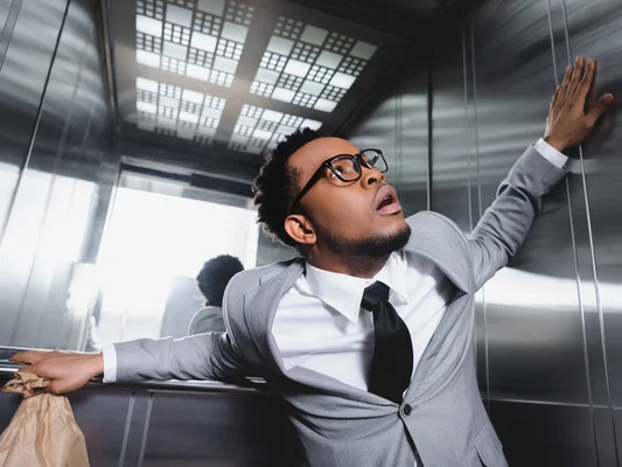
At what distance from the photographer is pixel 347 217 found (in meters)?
1.47

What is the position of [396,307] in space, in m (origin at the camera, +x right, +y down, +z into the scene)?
(0.29, 0.25, 1.44)

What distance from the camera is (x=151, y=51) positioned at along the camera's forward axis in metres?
2.43

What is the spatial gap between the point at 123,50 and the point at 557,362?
8.48 ft

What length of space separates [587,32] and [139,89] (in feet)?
7.74

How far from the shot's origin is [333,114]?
112 inches

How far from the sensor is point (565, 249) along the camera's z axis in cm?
142

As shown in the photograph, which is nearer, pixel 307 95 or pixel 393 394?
pixel 393 394

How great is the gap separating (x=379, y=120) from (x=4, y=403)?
2.41 meters

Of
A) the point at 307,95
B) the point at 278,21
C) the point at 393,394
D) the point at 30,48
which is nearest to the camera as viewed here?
the point at 393,394

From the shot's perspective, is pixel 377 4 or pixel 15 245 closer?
pixel 15 245

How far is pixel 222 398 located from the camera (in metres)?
1.69

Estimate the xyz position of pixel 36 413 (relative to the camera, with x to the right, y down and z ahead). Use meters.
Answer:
(-0.82, 0.54, 1.30)

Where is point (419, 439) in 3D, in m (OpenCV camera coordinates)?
(0.30, 0.58, 1.19)

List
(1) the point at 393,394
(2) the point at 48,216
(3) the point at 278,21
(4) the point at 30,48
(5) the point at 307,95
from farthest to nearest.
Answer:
(5) the point at 307,95 → (3) the point at 278,21 → (2) the point at 48,216 → (4) the point at 30,48 → (1) the point at 393,394

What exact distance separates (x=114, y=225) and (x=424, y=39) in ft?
6.58

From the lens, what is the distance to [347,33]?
2.28 m

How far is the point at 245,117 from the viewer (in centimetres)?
282

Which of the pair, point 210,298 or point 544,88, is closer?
point 544,88

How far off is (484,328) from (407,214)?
91 centimetres

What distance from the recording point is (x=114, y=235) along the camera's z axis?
237 centimetres

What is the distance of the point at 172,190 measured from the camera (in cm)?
258

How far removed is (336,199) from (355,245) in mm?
180
